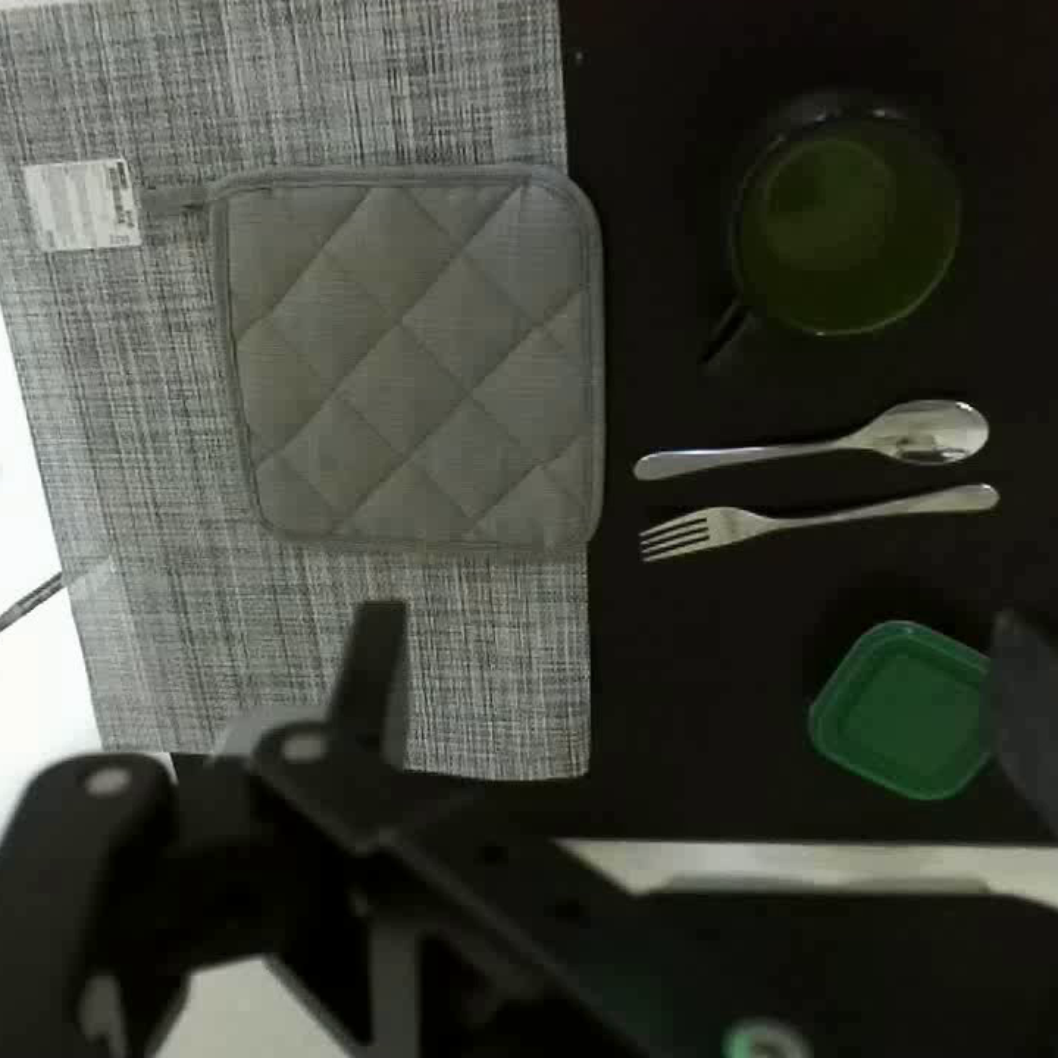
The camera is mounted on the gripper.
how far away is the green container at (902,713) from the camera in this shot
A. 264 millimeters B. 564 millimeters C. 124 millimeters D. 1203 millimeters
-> B
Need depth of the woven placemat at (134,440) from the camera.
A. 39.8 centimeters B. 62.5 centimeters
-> B
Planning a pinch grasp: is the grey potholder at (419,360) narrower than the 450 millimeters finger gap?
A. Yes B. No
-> A
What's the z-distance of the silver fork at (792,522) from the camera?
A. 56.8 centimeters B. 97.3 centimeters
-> A
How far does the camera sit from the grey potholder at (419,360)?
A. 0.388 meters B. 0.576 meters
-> B
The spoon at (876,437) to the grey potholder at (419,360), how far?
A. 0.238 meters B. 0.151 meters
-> A
